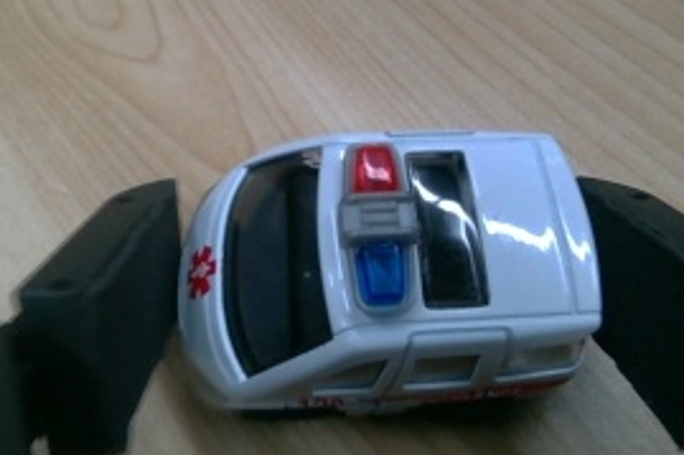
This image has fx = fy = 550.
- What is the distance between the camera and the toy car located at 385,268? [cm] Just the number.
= 7.0
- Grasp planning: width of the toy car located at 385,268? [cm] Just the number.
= 3.9
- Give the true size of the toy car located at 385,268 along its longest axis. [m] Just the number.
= 0.058
